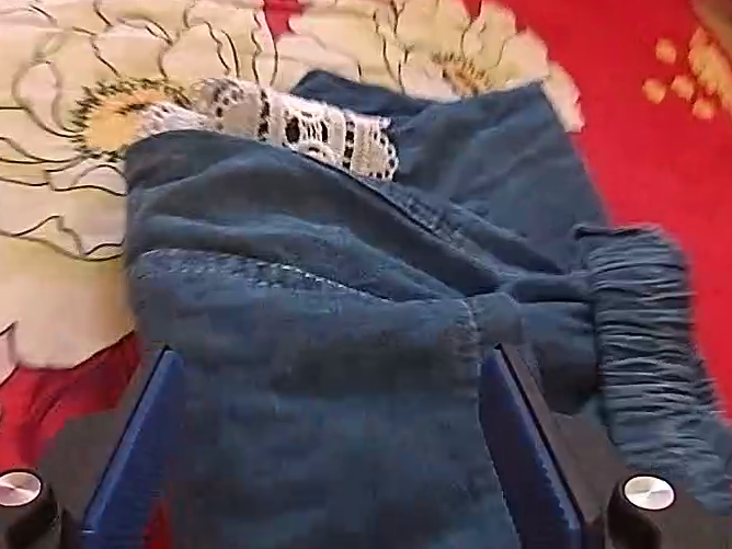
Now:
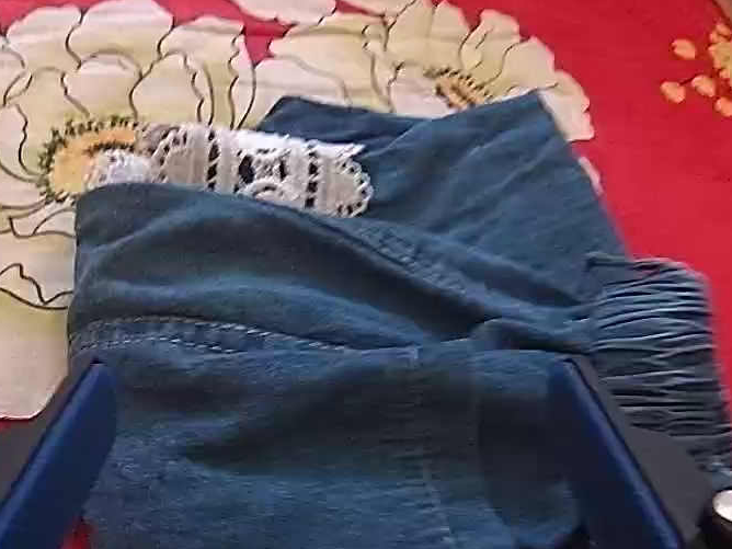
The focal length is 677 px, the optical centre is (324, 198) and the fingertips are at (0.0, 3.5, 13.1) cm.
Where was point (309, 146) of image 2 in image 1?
[345, 114]
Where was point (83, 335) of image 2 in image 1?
[142, 264]
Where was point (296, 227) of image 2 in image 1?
[341, 185]
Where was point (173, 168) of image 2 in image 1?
[230, 120]
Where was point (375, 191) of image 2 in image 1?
[399, 162]
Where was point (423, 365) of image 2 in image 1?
[476, 312]
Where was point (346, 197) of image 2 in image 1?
[377, 165]
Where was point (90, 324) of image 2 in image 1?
[148, 254]
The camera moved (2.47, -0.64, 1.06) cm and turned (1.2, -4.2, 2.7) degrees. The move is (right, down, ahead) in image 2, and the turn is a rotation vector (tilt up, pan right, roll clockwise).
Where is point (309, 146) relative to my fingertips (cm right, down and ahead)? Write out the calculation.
Same point in image 1: (345, 114)
Lens distortion: small
With the camera's turn undone = (345, 114) rotated by (-1.2, 4.2, -2.7) degrees = (391, 126)
Disparity in x = 391 − 309 = 82 px
Pixels from centre = 391 − 324 = 67 px
Depth = (focal length × move right − pixels from centre × move ahead) ÷ disparity = (677 × 2.47 − 67 × 1.06) ÷ 82 = (1672.19 − 71.02) ÷ 82 = 1601.17 ÷ 82 = 19.5 cm
Right of the camera = (x − centre x) × depth ÷ focal length = (309 − 324) × 19.5 ÷ 677 = -0.4 cm
Down from the camera = (y − centre y) × depth ÷ focal length = (146 − 198) × 19.5 ÷ 677 = -1.5 cm
From the fingertips = (right, down, depth) − fingertips = (-0.4, -1.5, 19.5) − (0.0, 3.5, 13.1) = (-0.4, -5.0, 6.4) cm
Between the fingers? no
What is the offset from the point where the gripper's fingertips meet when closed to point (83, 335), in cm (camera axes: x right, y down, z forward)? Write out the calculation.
Same point in image 1: (142, 264)
Lens distortion: large, but it mostly cancels out here
With the camera's turn undone = (142, 264) rotated by (-1.2, 4.2, -2.7) degrees = (197, 284)
Disparity in x = 197 − 83 = 114 px
Pixels from centre = 197 − 324 = -127 px
Depth = (focal length × move right − pixels from centre × move ahead) ÷ disparity = (677 × 2.47 − (-127) × 1.06) ÷ 114 = (1672.19 − (-134.62)) ÷ 114 = 1806.81 ÷ 114 = 15.8 cm
Right of the camera ≈ -6.0 cm
Down from the camera ≈ 3.4 cm
From the fingertips = (right, down, depth) − fingertips = (-6.0, 3.4, 15.8) − (0.0, 3.5, 13.1) = (-6.0, -0.1, 2.7) cm
Between the fingers? no
